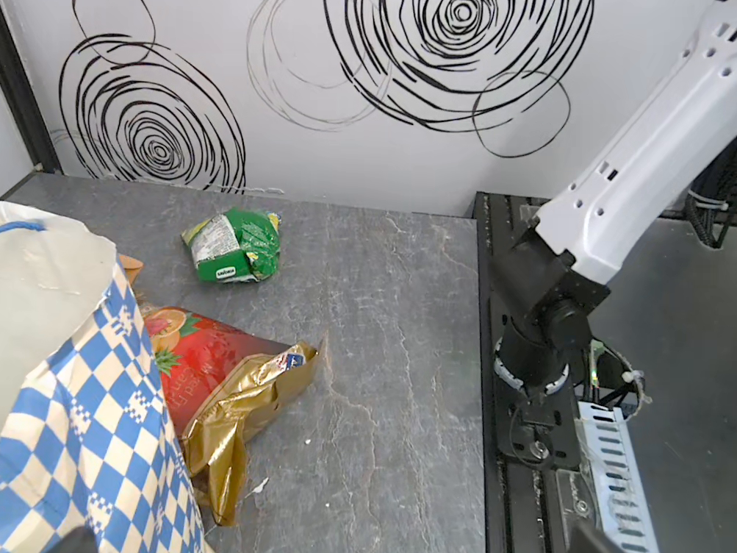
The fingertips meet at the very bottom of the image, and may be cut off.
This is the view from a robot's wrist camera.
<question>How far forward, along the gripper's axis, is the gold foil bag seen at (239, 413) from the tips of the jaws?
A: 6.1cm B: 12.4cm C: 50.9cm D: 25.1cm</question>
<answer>D: 25.1cm</answer>
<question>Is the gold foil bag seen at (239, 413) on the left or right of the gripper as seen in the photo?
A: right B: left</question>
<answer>B: left</answer>
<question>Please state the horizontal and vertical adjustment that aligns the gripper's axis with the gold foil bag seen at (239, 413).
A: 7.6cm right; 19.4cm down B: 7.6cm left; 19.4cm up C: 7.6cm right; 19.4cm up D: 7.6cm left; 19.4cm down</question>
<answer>D: 7.6cm left; 19.4cm down</answer>
